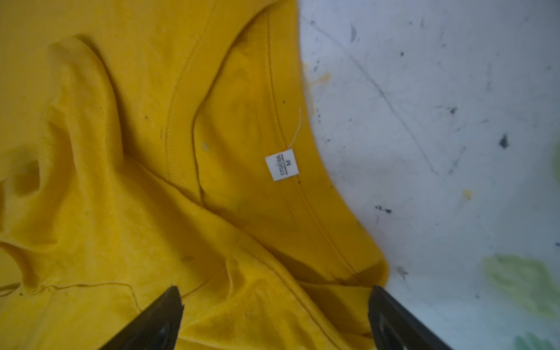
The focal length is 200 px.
left shift needed to align gripper with the mustard-yellow t-shirt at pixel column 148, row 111?
Yes.
Moving forward 1.8 inches along where it's aimed, does the hand stay short of the mustard-yellow t-shirt?
Yes.
Estimate depth: the small white neck label. Give it in inches. Roughly is fine.
About 4 inches.
Report the horizontal and vertical correction that brings the gripper in line with the small white neck label. Give it in inches. Roughly is fine.
0 inches to the right / 2 inches up.
